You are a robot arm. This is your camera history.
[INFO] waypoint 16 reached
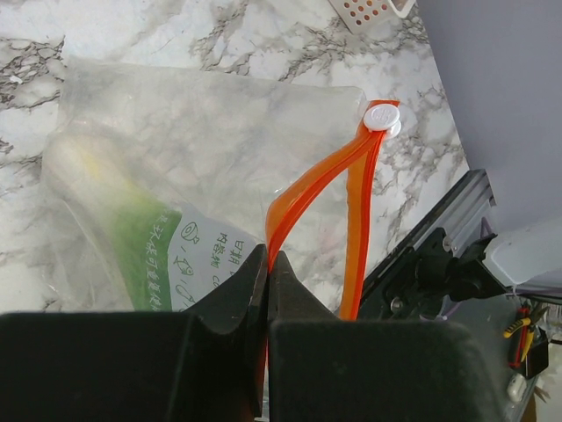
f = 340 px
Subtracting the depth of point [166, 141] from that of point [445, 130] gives 31.4 centimetres.
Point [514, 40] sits 58.2 centimetres from the camera.
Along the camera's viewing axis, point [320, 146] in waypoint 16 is 48.0 centimetres out.
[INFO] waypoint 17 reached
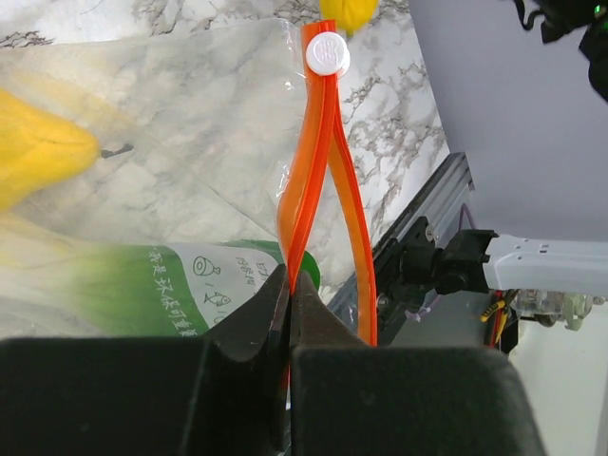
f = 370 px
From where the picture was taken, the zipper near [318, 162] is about 11.9 centimetres away.
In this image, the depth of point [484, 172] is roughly 76.6 centimetres.
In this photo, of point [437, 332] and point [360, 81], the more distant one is point [437, 332].
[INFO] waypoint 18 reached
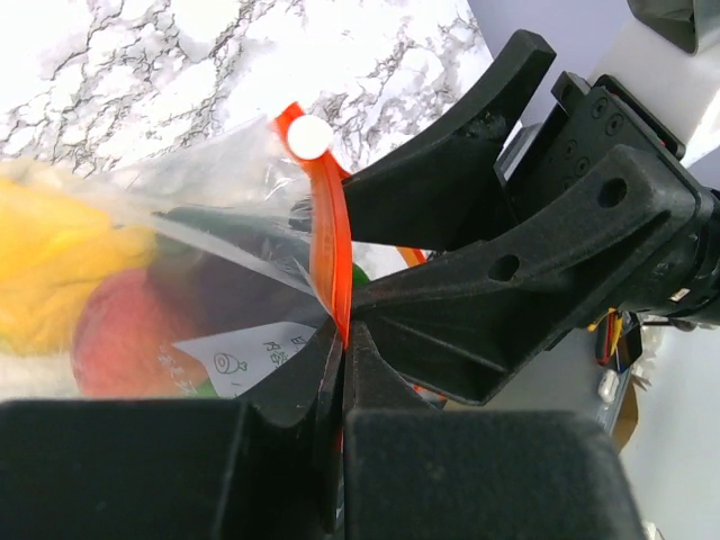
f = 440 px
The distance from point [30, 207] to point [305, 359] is 24.7 centimetres.
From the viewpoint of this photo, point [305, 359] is 10.2 centimetres away.
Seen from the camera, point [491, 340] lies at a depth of 15.7 centimetres.
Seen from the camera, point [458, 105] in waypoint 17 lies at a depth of 71.1 centimetres.
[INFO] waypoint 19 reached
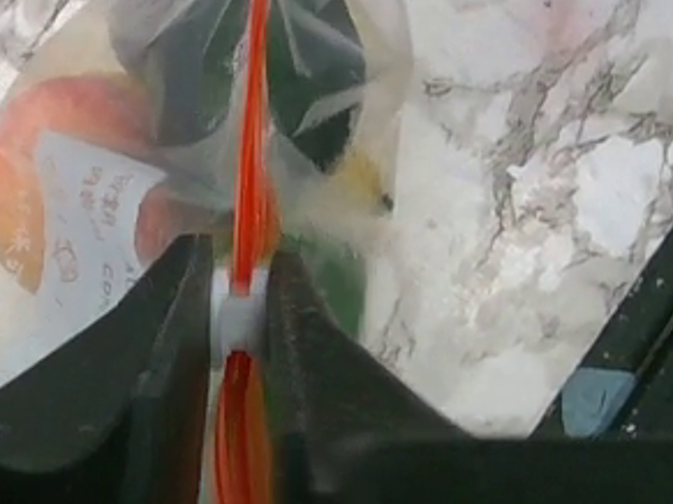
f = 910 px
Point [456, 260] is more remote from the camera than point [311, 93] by 20.2 centimetres.
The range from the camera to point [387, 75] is 40.3 centimetres.
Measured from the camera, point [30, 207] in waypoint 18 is 25.7 centimetres away.
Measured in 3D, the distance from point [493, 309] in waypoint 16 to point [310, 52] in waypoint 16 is 67.2 centimetres.
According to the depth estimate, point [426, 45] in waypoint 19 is 41.0 centimetres from the camera.
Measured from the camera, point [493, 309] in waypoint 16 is 75.5 centimetres away.
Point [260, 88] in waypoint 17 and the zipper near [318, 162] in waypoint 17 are 33.0 centimetres apart.
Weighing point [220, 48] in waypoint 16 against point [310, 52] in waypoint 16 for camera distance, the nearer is point [220, 48] in waypoint 16.
